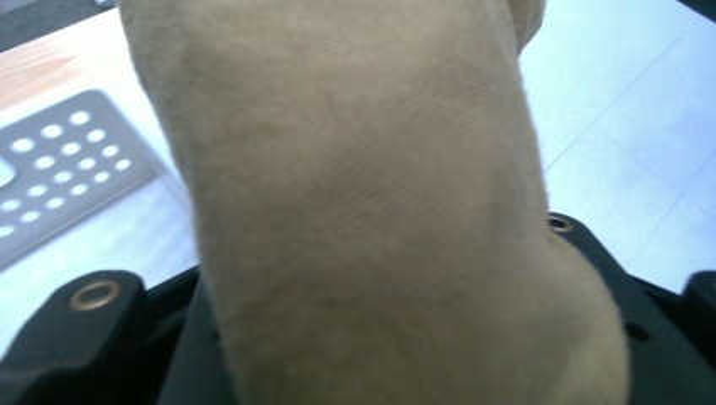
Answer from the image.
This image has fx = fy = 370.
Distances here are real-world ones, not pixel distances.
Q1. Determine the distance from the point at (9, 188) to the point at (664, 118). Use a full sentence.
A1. The distance from the point at (9, 188) to the point at (664, 118) is 50.7 centimetres.

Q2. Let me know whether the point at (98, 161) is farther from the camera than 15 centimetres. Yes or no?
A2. yes

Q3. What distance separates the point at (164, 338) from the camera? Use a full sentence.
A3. Seen from the camera, the point at (164, 338) lies at a depth of 6.8 centimetres.

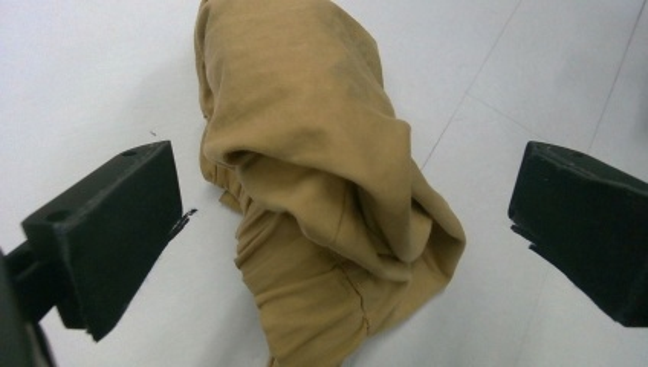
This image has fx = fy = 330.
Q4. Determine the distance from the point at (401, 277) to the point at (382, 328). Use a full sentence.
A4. The distance from the point at (401, 277) to the point at (382, 328) is 4.4 centimetres.

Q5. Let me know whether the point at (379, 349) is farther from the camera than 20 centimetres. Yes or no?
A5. no

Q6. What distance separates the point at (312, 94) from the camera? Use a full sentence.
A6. Seen from the camera, the point at (312, 94) lies at a depth of 10.1 centimetres.

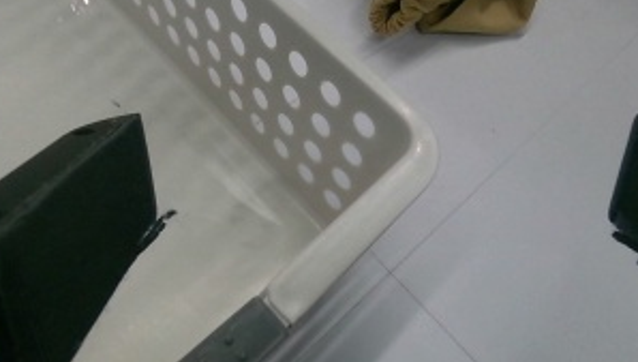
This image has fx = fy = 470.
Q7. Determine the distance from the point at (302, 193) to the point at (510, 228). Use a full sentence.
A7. The distance from the point at (302, 193) to the point at (510, 228) is 9.9 centimetres.

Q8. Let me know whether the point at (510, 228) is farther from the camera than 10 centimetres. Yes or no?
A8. yes

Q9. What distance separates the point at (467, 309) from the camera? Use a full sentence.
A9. Seen from the camera, the point at (467, 309) lies at a depth of 19.0 centimetres.

